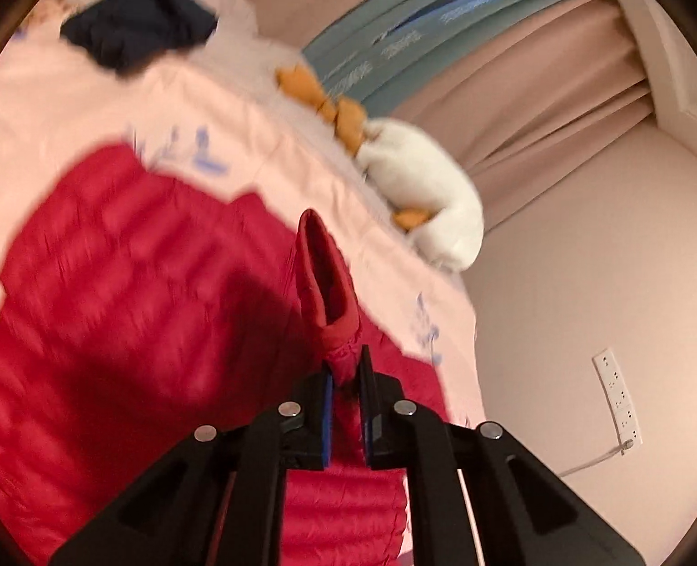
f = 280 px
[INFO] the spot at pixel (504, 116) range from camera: 0.978 meters
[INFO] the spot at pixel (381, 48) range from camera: 0.823 meters
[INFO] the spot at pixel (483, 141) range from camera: 1.087 meters
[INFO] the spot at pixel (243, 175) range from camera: 0.390 meters
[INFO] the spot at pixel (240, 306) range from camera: 0.213 meters
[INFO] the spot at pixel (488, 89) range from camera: 0.893 meters
